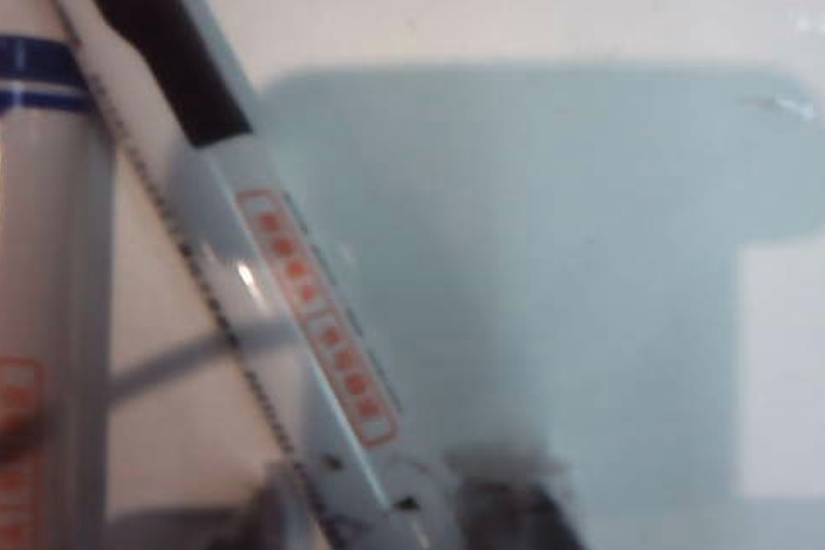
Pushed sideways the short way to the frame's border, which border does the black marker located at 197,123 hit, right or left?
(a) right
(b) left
b
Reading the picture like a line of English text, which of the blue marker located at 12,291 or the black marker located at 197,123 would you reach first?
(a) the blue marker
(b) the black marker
a
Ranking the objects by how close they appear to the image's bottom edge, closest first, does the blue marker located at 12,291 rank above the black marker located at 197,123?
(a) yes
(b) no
a
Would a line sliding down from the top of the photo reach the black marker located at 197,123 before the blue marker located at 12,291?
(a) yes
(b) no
a
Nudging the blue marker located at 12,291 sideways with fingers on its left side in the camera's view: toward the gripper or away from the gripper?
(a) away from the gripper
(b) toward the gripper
b
